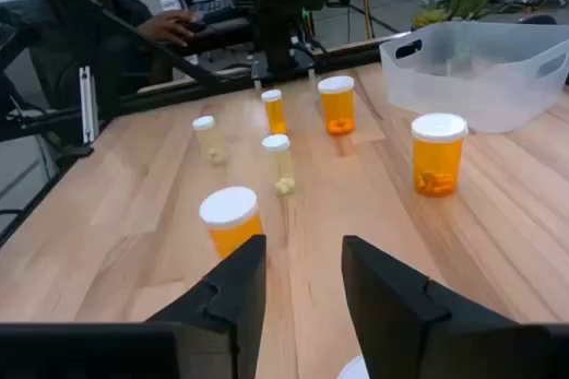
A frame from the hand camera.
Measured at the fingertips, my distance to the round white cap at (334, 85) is 0.36 m.
